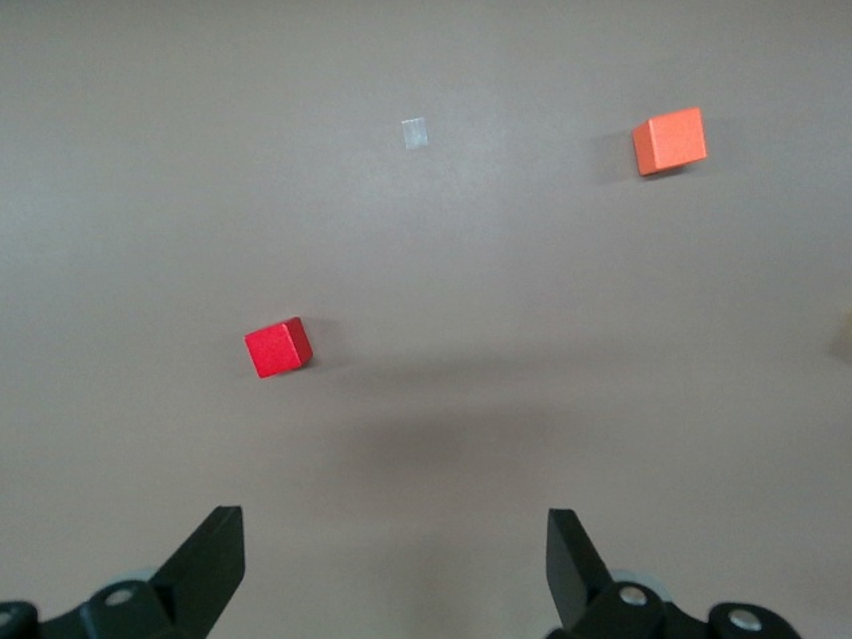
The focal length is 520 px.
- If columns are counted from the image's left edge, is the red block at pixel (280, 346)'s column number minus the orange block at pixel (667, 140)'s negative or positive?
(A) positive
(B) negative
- (B)
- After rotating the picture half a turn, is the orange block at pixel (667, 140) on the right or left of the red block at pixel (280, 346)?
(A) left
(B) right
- (A)
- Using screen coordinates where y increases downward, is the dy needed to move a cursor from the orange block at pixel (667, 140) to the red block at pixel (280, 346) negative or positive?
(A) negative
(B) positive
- (B)
